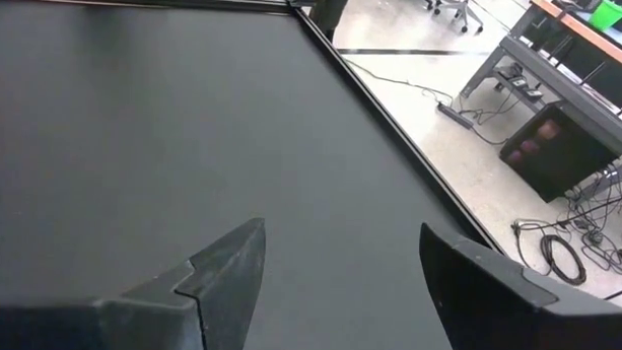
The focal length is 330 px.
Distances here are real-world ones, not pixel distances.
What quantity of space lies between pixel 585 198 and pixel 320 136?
7.888ft

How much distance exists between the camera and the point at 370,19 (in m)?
3.107

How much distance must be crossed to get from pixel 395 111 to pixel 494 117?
1.020 metres

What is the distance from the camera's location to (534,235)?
188.7cm

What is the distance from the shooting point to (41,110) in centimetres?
38.2

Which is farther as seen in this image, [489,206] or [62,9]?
[489,206]

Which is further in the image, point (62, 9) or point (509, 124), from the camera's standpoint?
point (509, 124)

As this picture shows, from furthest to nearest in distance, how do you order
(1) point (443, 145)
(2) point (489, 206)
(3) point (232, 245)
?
(1) point (443, 145), (2) point (489, 206), (3) point (232, 245)

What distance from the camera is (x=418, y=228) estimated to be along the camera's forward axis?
0.467 metres

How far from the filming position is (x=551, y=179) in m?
2.095

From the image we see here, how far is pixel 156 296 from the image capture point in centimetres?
6.1

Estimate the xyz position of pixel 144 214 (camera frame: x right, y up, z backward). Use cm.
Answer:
(-17.5, -4.2, -34.7)

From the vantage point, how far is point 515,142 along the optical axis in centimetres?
222.3

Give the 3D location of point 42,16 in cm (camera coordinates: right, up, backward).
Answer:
(-38.4, 22.6, -47.4)

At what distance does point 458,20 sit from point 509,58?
61.22 inches

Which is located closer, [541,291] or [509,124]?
[541,291]

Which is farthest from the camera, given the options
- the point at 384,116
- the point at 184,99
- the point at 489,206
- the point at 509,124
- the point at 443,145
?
the point at 509,124

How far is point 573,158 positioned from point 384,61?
1476 mm

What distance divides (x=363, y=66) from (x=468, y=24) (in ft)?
7.459

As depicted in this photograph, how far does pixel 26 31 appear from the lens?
0.447m

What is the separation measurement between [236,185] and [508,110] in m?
3.064

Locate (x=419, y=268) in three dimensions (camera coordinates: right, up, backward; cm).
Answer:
(14.1, -12.1, -42.4)

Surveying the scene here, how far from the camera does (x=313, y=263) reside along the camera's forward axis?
14.85 inches
